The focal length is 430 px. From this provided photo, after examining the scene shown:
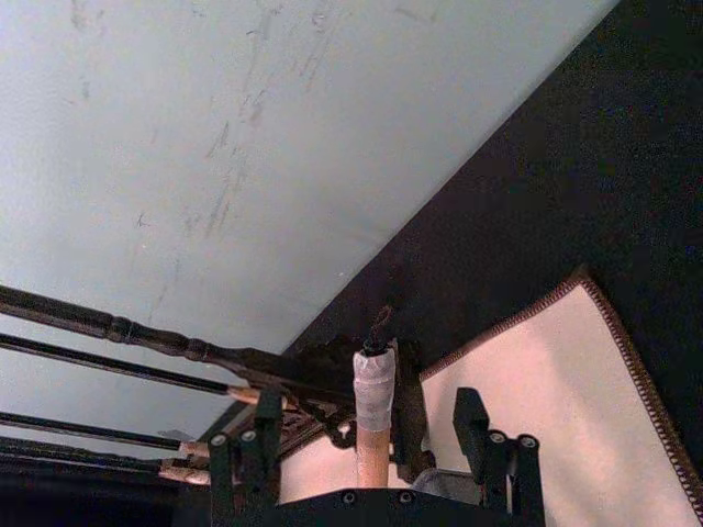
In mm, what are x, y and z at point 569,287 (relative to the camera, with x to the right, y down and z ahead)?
(117, 12, 229)

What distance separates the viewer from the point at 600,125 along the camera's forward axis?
249 millimetres

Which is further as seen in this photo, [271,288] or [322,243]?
[271,288]

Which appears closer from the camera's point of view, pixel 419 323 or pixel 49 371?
pixel 419 323

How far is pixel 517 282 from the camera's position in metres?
0.269

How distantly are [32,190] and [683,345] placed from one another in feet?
1.537

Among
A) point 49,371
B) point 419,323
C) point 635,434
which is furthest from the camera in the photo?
point 49,371

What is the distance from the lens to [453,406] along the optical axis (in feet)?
0.921

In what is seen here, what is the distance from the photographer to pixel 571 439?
0.205 metres

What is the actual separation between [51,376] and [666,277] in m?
0.773

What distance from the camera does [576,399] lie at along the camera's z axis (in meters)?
0.210

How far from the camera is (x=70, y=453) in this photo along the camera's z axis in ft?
1.199

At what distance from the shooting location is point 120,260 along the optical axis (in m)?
0.450

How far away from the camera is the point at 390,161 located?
0.363 meters

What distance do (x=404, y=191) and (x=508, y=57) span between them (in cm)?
13.5

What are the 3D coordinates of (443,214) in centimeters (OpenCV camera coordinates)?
(7.9, -4.1, 36.3)

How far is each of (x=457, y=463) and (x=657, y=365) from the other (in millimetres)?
131

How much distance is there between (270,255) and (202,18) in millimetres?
234

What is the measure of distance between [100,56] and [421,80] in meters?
0.220

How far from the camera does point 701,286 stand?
17.9 centimetres

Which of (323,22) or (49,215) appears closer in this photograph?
(323,22)

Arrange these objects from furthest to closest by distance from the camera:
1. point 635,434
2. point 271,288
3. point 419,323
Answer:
point 271,288
point 419,323
point 635,434

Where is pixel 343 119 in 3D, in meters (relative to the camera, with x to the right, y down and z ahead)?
(-0.005, -0.111, 0.332)
